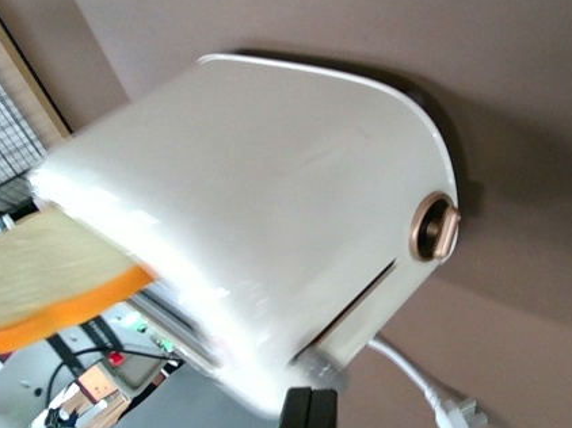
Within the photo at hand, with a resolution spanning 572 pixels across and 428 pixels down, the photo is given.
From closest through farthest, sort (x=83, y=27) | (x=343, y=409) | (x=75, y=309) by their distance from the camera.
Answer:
(x=75, y=309), (x=83, y=27), (x=343, y=409)

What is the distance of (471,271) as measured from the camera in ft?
1.109

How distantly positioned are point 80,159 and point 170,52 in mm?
196

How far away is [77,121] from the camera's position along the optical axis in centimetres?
77.6

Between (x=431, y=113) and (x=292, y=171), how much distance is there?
0.320 ft

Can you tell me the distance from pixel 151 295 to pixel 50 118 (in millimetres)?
597

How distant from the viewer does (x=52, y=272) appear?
0.266 m

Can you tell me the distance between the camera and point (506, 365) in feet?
1.216

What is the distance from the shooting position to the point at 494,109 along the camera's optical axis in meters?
0.251

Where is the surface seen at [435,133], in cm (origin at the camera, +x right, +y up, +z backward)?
(7.7, 4.2, -26.3)

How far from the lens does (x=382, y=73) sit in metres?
0.293

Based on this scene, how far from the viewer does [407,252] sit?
26.4 cm

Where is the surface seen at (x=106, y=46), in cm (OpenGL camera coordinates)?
(-17.8, 16.8, -55.0)

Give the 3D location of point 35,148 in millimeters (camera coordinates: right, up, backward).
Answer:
(-389, 103, -870)

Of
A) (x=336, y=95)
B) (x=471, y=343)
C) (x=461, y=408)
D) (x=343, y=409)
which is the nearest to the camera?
(x=336, y=95)

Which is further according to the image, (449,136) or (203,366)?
(203,366)

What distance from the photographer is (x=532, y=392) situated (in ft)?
1.199

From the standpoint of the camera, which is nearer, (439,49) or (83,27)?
(439,49)

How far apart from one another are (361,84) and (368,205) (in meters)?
0.076

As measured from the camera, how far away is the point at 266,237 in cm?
21.9

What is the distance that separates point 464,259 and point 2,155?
758mm

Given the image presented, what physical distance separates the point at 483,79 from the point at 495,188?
0.215 feet

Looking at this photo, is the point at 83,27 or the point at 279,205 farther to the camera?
the point at 83,27
